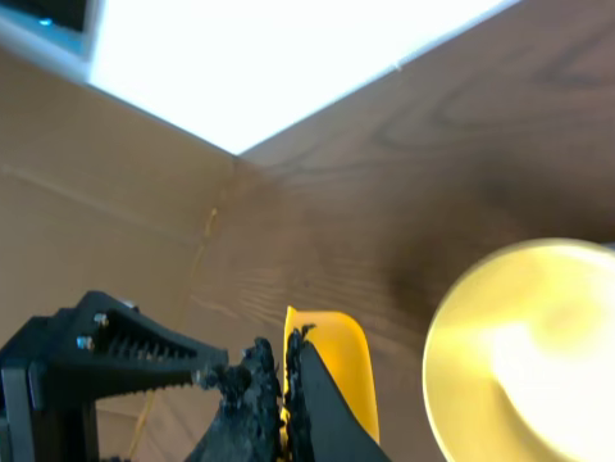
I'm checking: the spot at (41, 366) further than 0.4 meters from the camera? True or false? false
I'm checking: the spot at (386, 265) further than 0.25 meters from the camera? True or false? true
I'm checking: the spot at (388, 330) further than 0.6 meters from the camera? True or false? false
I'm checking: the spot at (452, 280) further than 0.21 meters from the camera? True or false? true
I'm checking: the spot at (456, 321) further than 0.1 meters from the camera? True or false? true
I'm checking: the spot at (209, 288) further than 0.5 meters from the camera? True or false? true
